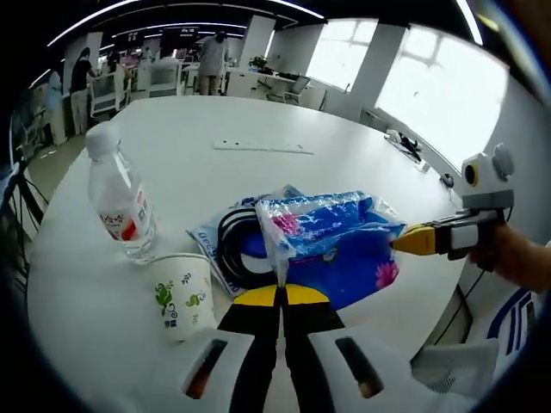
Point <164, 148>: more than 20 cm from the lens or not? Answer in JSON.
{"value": true}
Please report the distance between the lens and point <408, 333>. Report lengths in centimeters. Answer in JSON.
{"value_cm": 19.2}
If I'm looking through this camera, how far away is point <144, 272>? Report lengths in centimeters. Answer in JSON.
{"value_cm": 17.3}
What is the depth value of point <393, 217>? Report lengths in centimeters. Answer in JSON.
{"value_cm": 16.6}
